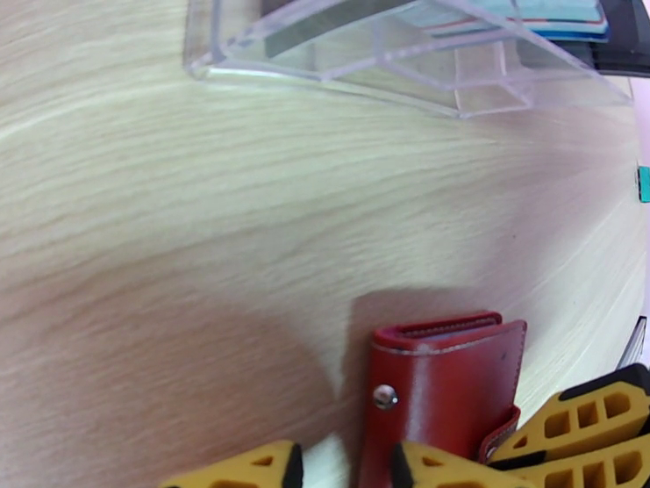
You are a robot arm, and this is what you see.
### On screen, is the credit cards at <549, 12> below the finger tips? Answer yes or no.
No.

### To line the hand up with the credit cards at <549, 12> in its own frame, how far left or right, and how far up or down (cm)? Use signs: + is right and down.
[+4.7, -11.2]

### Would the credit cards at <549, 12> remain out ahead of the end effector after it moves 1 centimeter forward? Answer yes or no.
Yes.

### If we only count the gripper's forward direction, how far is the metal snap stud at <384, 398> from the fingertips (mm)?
12

